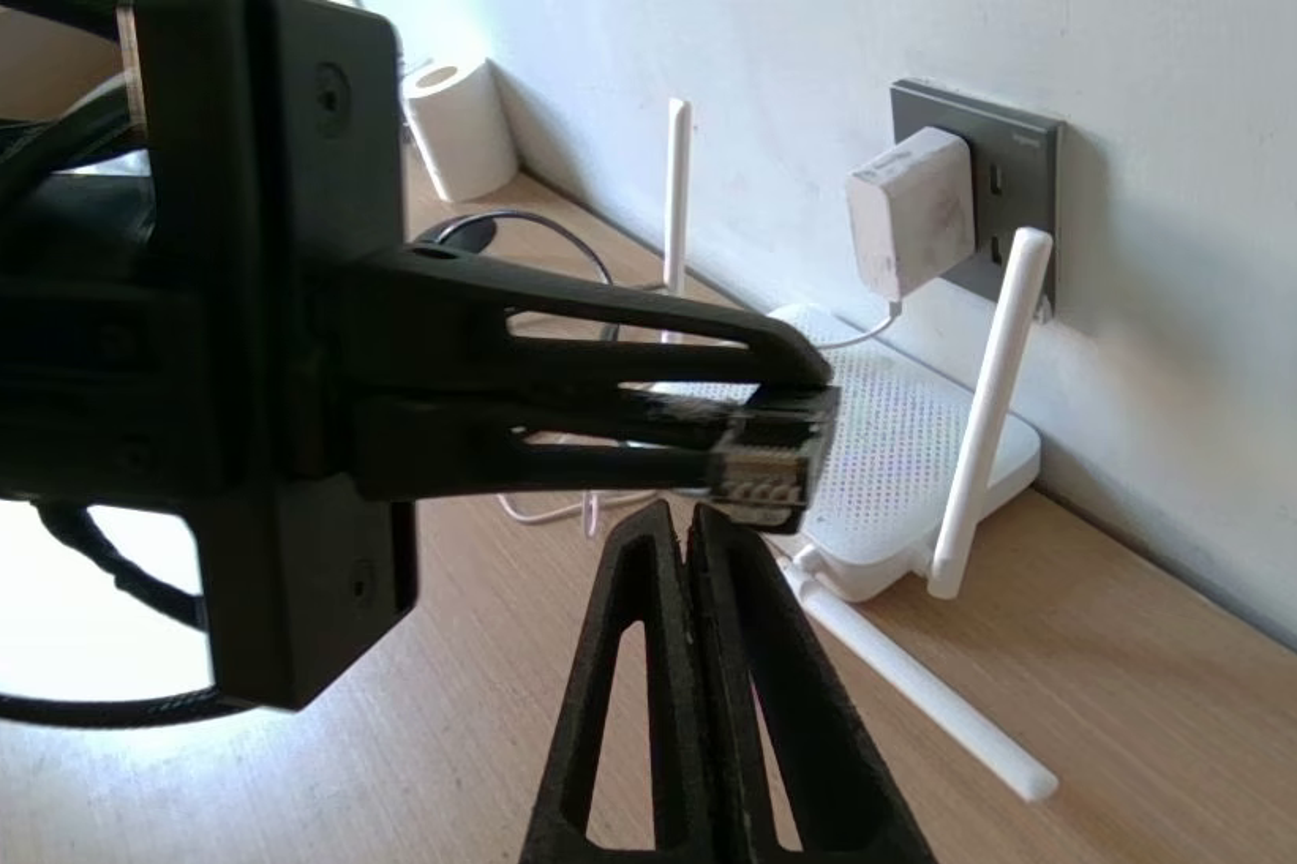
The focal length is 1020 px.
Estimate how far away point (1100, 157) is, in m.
0.365
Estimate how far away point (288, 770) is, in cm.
52.4
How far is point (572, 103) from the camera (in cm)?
75.1
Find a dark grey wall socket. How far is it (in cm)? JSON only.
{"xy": [1011, 150], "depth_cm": 39.5}
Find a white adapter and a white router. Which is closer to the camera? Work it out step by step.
White adapter: at (909, 190), depth ≈ 41.9 cm
White router: at (924, 450), depth ≈ 49.1 cm
Depths: 41.9 < 49.1
Closer: white adapter
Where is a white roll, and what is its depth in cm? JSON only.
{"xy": [458, 117], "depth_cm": 86.9}
